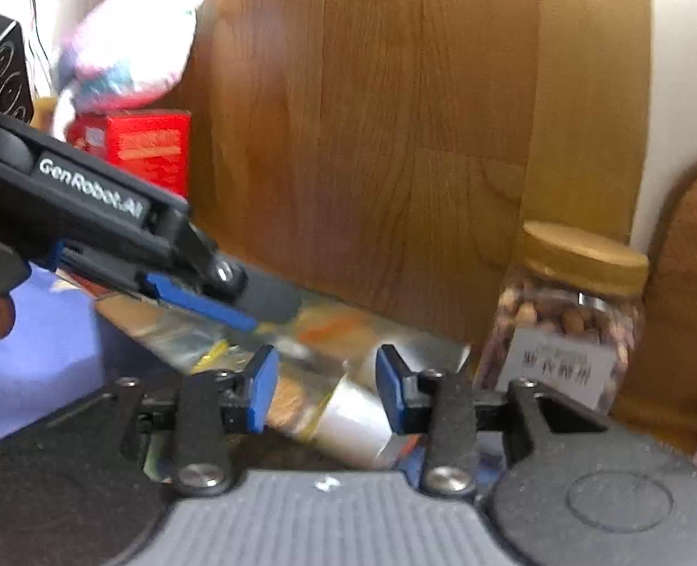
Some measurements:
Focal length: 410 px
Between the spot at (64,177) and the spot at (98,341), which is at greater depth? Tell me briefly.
The spot at (98,341) is more distant.
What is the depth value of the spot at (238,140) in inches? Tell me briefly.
Roughly 15.8 inches from the viewpoint.
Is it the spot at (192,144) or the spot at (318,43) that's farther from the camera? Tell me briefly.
The spot at (192,144) is further.
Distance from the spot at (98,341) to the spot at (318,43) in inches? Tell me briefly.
Somewhere around 11.6 inches.
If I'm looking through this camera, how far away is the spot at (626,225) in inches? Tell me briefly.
It's 10.1 inches away.
